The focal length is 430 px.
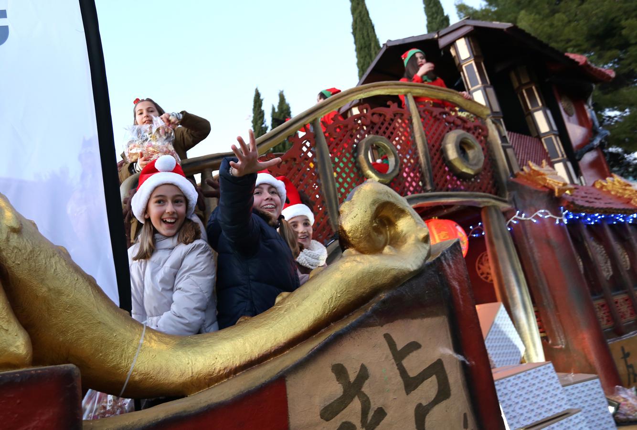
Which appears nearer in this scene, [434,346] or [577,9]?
[434,346]

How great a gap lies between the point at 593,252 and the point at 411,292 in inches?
266

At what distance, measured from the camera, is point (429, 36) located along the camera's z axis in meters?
7.61

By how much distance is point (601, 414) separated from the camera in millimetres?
3033

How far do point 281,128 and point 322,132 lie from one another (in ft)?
1.46

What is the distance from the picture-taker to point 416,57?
23.0 feet

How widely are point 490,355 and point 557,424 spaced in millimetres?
1259

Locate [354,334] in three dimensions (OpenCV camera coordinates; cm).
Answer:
(9, 29, 103)

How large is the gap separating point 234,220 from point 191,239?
12.3 inches

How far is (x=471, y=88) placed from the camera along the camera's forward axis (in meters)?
7.05

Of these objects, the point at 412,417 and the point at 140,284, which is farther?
the point at 140,284

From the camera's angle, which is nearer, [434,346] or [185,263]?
[434,346]

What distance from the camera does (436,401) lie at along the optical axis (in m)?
1.10

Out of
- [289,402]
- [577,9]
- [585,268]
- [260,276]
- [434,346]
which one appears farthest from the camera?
[577,9]

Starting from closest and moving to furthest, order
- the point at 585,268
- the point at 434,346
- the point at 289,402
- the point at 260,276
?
the point at 289,402
the point at 434,346
the point at 260,276
the point at 585,268

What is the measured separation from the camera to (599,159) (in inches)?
344

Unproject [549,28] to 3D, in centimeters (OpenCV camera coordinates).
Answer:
(529, -426, 980)

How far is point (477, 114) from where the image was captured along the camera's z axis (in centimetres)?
536

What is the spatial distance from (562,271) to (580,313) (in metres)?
0.51

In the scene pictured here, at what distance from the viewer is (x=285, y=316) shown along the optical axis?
101cm

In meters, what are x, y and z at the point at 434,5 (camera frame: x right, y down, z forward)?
(3.92, -7.06, 14.45)

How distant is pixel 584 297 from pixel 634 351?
196 cm

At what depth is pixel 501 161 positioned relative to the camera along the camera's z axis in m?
5.37
